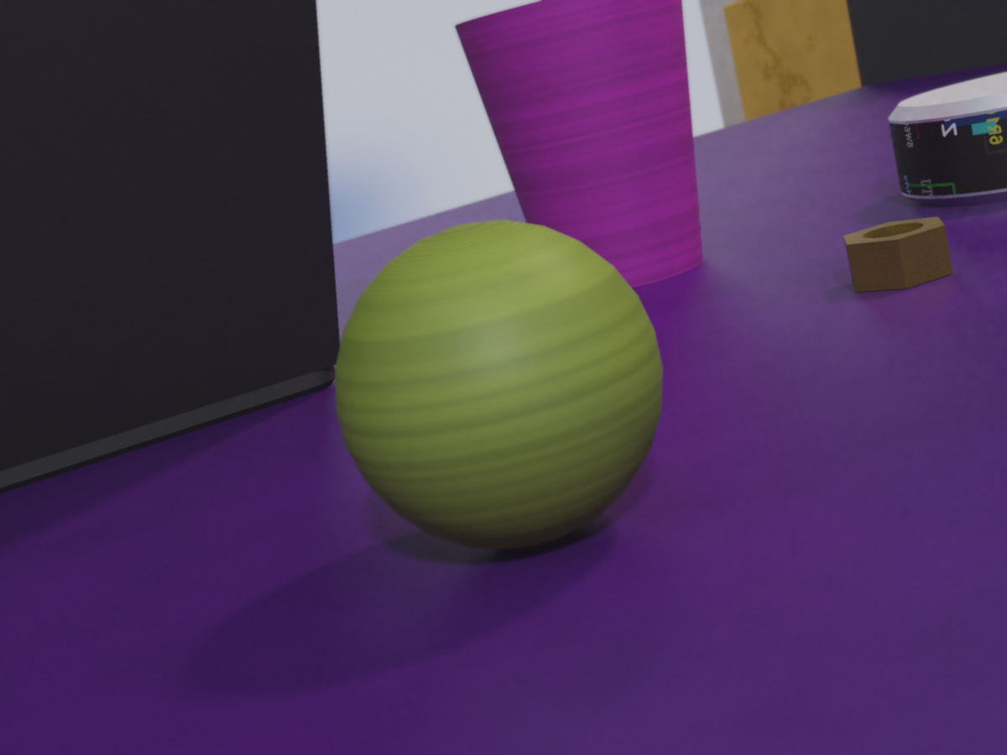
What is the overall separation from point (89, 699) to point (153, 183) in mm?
163

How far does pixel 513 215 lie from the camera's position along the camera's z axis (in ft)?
2.511

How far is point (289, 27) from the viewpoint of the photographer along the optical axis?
0.338 m

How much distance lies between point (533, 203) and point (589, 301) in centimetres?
25.1

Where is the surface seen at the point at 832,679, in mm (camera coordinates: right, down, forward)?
(41, 37, 170)

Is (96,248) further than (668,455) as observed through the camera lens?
Yes

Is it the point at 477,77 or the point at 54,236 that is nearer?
the point at 54,236

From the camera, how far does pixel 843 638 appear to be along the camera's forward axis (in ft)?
0.588

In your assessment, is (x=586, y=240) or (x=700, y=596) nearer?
(x=700, y=596)

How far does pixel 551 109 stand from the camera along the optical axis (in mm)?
443

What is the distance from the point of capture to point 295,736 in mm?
189

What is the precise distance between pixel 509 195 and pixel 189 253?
1.758 ft

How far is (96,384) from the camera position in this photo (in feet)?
1.240

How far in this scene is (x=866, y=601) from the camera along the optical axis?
0.188 meters

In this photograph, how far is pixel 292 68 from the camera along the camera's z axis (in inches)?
13.59

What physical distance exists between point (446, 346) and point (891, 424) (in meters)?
0.095

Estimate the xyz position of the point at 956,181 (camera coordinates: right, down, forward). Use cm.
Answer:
(15.0, -6.5, 45.7)
